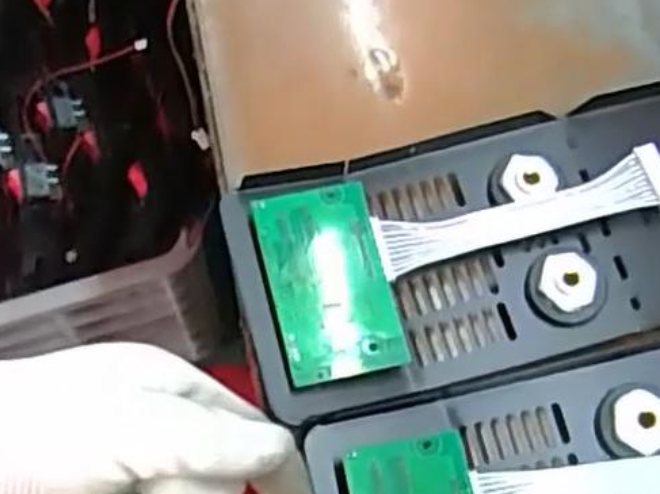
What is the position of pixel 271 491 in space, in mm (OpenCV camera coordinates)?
(-21, 88, 324)

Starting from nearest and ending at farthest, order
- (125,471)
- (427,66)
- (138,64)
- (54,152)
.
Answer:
(125,471), (427,66), (54,152), (138,64)

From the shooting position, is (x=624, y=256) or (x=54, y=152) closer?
(x=624, y=256)

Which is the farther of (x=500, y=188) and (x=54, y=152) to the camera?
(x=54, y=152)

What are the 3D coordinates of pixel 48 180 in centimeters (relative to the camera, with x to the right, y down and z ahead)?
(-21.5, -5.0, 70.2)

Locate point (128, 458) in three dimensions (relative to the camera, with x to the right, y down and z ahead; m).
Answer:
(-0.061, 0.064, 0.274)

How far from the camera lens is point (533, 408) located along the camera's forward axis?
342mm

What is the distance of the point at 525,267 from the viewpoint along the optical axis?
359mm

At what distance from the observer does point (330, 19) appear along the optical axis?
1.333 ft

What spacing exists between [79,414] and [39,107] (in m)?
0.489

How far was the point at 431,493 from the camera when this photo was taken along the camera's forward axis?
12.52 inches

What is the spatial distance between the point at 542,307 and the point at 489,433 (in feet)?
0.173

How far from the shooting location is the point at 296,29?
404 millimetres

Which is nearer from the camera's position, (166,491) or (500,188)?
(166,491)

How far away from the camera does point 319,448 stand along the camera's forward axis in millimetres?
334

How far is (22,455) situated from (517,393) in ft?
0.581

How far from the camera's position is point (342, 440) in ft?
1.110

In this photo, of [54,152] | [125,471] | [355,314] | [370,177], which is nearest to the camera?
[125,471]

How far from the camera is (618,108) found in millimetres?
386

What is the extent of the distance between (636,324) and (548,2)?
161 mm

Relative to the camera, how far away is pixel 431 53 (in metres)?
0.418

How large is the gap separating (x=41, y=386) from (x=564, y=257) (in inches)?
7.70

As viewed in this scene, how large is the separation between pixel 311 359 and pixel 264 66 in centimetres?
14.0
